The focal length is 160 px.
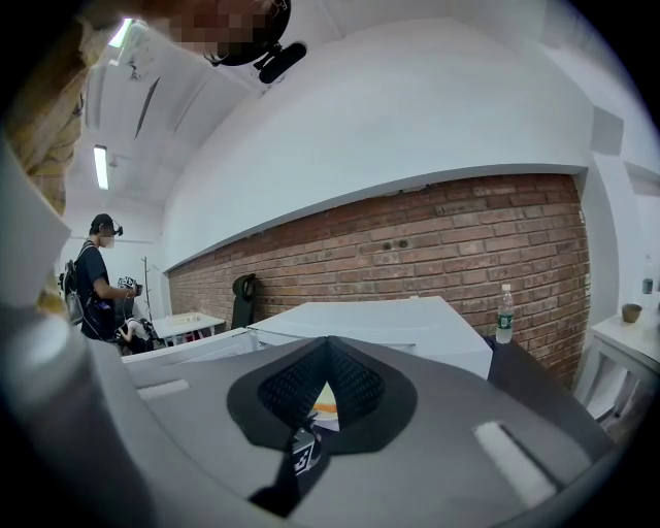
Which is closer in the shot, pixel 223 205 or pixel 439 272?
pixel 439 272

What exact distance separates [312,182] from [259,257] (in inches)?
25.90

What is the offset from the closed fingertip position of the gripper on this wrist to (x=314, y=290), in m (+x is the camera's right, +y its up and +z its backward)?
(-0.087, -0.101, -0.751)

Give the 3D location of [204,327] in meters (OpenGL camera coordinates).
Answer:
(-1.123, -0.577, -1.110)

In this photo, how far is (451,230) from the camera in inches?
22.34

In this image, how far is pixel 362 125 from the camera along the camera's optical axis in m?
0.586

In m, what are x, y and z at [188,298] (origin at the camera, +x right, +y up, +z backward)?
(-2.157, -0.543, -1.848)

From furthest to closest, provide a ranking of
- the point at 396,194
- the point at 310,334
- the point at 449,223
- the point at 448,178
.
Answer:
the point at 396,194 → the point at 449,223 → the point at 448,178 → the point at 310,334

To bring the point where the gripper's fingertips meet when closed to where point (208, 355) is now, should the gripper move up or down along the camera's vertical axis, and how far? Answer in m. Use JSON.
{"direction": "down", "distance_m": 0.132}

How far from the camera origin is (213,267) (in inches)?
54.87

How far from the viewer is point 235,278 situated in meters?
1.199

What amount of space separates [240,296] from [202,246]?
73.8cm

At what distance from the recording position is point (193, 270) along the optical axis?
170.2cm

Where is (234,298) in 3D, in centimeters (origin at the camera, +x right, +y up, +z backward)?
(-83.0, -30.9, -120.7)

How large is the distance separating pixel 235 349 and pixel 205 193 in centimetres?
170.1

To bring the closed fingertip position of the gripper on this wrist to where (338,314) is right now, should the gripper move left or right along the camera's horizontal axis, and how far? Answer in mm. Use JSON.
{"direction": "right", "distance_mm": 27}

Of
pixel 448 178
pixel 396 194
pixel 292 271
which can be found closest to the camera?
pixel 448 178

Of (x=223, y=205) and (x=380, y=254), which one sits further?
(x=223, y=205)

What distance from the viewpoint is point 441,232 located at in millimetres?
586

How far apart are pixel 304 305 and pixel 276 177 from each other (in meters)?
0.725

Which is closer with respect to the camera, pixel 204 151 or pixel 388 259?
pixel 388 259

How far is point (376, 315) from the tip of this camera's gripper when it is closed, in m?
0.274

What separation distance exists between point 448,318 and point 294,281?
80.4 cm

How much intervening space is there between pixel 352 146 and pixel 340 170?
13.0 centimetres

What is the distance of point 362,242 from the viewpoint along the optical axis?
0.740m

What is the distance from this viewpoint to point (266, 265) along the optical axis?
1026mm

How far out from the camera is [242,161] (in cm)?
97.6
